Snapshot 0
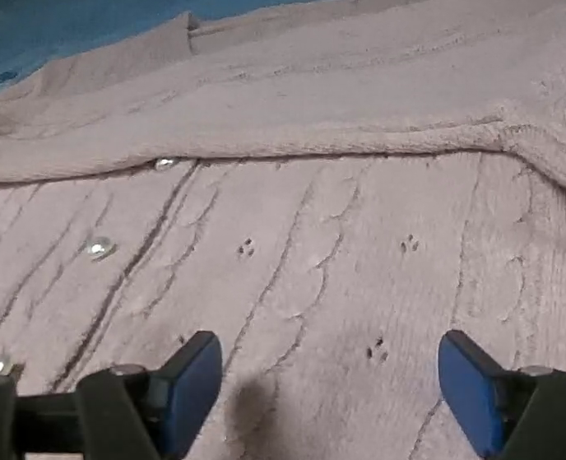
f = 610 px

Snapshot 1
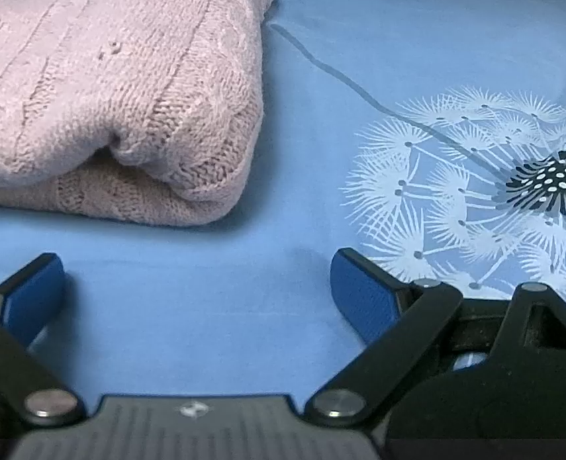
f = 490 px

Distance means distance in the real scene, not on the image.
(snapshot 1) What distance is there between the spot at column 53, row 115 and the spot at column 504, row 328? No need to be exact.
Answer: 5 inches
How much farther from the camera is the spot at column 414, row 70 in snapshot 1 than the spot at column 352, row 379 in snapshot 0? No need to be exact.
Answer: 4 inches
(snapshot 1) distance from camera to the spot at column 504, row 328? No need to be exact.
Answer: 3 inches
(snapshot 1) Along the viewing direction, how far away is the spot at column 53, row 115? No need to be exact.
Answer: 5 inches
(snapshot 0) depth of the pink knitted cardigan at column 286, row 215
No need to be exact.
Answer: 9 inches
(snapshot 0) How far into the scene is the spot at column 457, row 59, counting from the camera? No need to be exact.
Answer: 11 inches
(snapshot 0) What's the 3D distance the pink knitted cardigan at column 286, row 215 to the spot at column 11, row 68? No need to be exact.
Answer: 19 inches
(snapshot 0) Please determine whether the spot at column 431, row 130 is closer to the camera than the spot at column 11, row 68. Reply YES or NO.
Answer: YES
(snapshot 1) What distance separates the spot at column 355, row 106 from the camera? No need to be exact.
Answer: 9 inches
